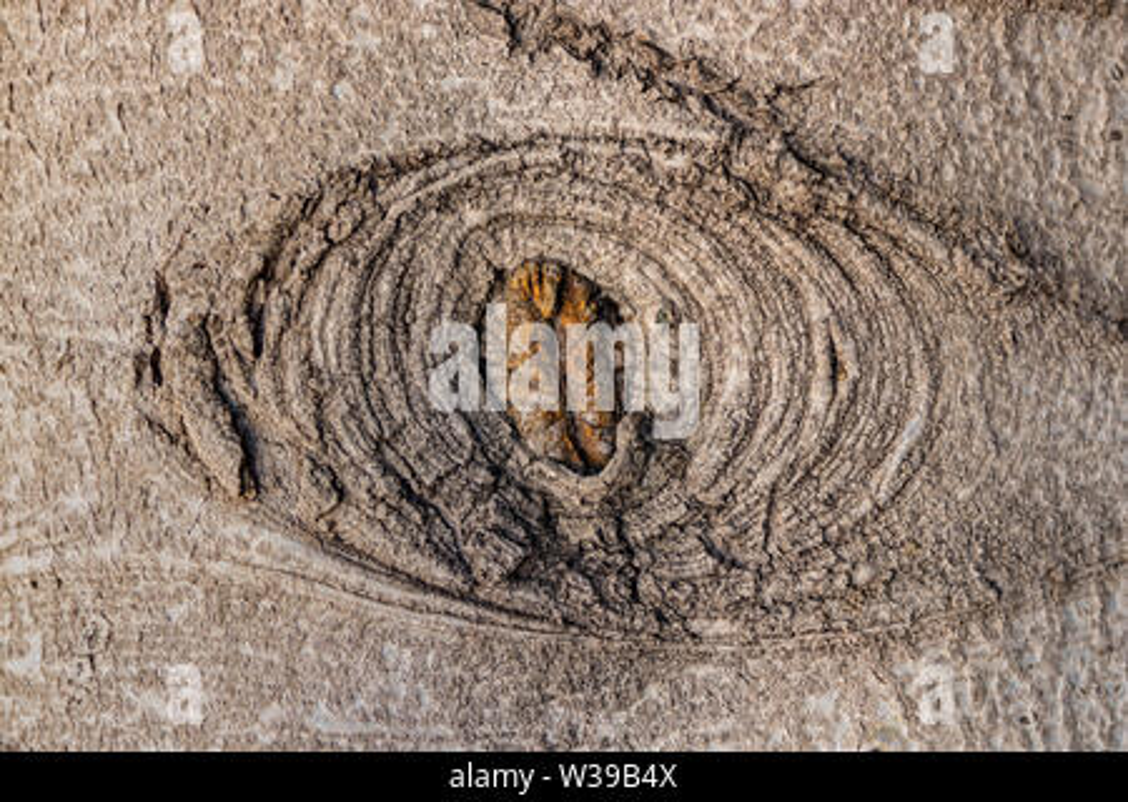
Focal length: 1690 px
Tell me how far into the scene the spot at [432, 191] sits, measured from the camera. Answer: The spot at [432, 191] sits about 0.24 metres away.
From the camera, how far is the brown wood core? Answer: Looks like 0.25 metres.
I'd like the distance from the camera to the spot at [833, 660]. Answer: Approximately 0.25 metres.
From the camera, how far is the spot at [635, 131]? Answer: Depth: 0.24 metres.
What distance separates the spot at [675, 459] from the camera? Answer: The depth is 0.25 metres.
